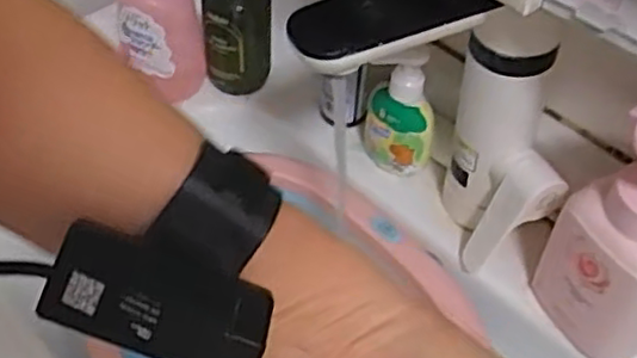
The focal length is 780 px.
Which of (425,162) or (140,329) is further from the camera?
(425,162)

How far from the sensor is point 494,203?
598 mm

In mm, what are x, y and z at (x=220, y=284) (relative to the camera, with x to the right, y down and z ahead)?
(-32, 34, 254)

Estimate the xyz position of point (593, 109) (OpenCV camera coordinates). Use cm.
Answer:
(21.7, -5.5, 61.3)

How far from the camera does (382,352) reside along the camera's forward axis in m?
0.288

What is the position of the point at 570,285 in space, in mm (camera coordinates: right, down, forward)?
(180, 76, 556)

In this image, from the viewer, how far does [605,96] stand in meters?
0.598

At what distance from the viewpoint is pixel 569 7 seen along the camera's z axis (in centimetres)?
41.5

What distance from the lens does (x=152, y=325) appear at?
0.778 ft

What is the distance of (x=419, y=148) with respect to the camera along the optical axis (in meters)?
0.650

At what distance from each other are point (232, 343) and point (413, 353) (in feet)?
0.262

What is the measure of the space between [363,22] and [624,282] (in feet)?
0.804

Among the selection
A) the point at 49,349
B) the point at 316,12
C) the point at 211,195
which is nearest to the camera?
the point at 211,195

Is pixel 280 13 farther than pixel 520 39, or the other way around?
pixel 280 13

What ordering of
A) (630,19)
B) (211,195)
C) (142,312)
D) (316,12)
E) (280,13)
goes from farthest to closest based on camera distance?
(280,13) → (316,12) → (630,19) → (211,195) → (142,312)

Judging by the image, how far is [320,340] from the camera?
0.288m

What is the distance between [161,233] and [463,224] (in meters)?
0.425

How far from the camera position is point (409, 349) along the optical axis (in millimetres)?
288

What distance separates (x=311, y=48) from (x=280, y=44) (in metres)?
0.343

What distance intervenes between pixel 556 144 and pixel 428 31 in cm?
22.3

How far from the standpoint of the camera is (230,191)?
0.278m

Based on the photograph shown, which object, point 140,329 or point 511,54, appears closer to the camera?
point 140,329
